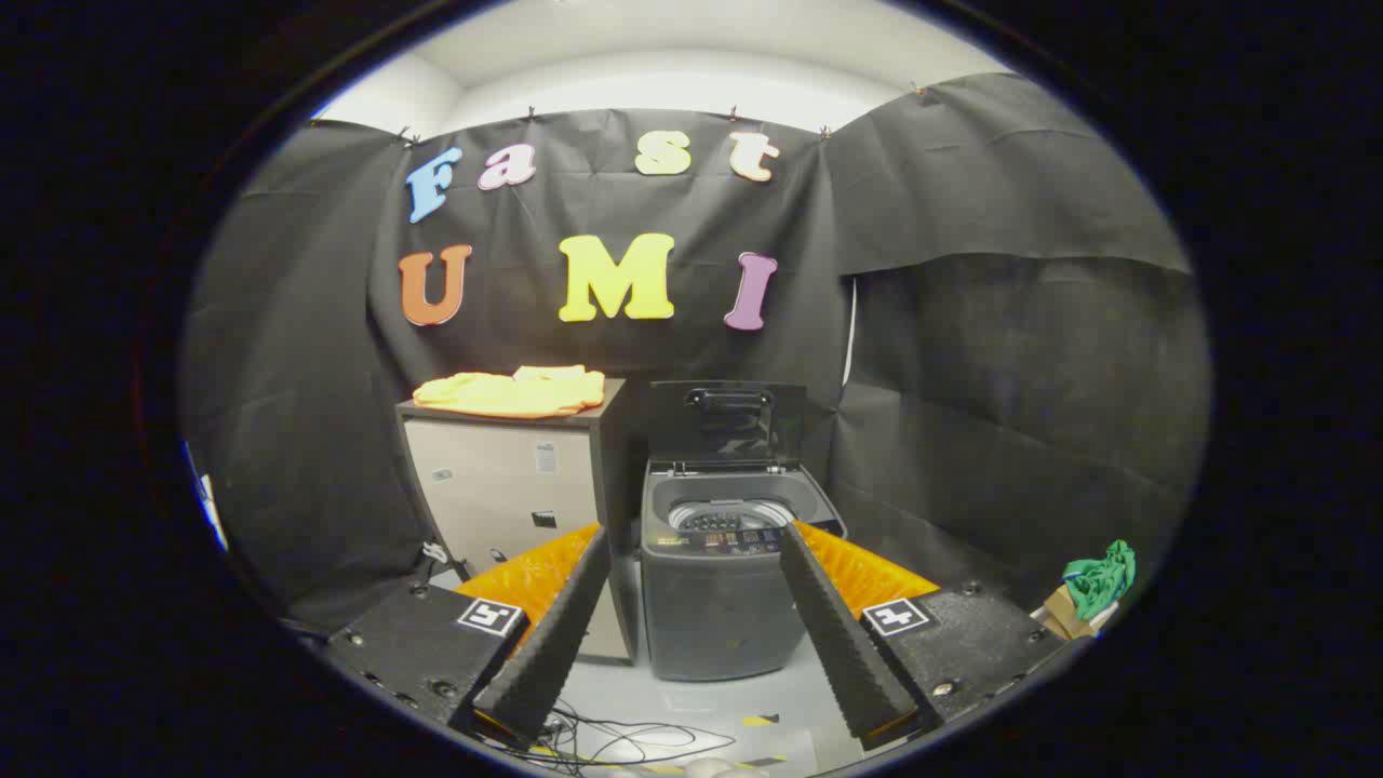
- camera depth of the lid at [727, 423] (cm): 76
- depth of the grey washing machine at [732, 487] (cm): 76
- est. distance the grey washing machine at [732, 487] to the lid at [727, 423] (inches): 7
